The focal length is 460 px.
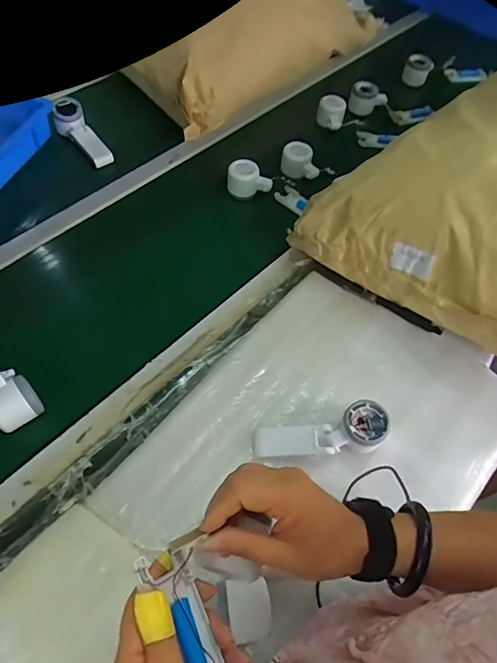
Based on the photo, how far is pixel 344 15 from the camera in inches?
41.42

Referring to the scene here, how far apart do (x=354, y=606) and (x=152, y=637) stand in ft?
0.694

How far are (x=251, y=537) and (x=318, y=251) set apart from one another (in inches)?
19.12

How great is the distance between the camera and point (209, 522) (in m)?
0.325

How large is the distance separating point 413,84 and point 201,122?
538mm

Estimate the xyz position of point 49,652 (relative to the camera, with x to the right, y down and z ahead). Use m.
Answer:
(-0.205, 0.330, 0.471)

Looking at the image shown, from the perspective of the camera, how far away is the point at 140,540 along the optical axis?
53.7 cm

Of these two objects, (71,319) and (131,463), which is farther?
(71,319)

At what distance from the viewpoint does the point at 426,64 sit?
3.472ft

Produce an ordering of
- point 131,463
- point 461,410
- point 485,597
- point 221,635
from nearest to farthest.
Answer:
point 485,597 < point 221,635 < point 131,463 < point 461,410

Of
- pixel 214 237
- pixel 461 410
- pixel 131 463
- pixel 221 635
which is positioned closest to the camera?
pixel 221 635

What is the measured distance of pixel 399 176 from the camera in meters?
0.618

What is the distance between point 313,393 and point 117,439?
272mm

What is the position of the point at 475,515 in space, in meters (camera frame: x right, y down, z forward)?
(0.185, 0.150, 0.373)

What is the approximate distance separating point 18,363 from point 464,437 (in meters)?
0.718

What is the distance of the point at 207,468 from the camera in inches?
23.05

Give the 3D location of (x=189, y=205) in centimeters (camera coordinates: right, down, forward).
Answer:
(-10.2, -21.6, 78.9)

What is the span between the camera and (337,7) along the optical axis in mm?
1003

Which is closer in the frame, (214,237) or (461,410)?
(461,410)

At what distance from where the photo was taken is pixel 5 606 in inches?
19.24

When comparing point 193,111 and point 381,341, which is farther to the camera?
point 193,111

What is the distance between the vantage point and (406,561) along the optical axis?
0.343 metres

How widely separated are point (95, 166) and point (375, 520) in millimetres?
804
